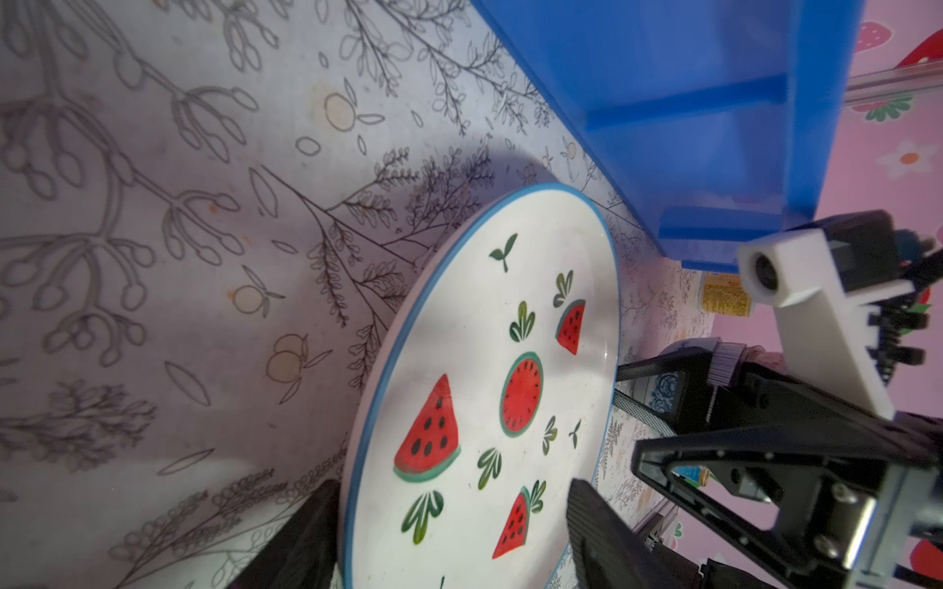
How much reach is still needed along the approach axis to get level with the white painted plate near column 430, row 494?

2.2 cm

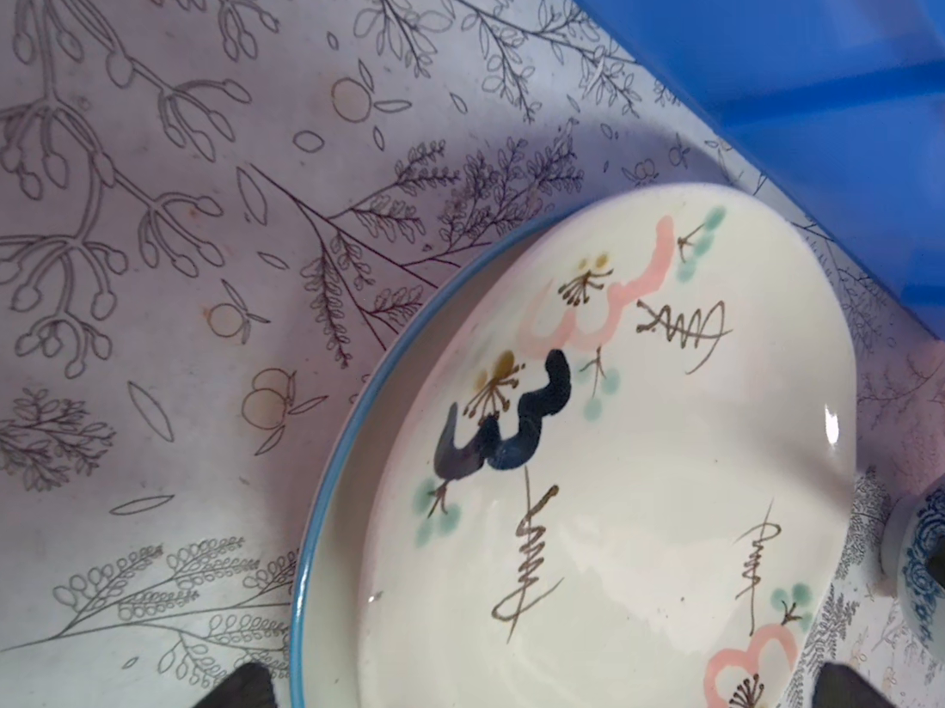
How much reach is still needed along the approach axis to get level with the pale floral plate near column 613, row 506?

8.1 cm

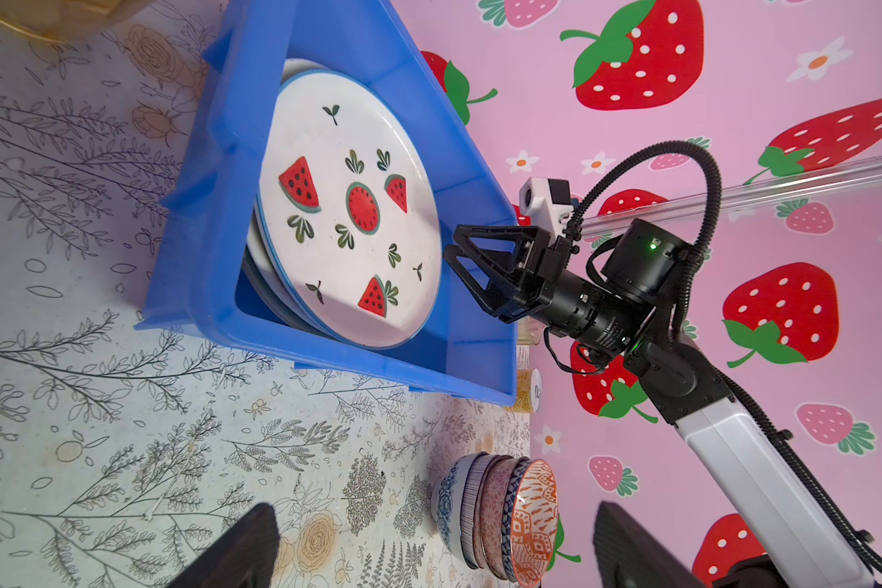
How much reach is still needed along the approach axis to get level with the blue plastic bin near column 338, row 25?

26.0 cm

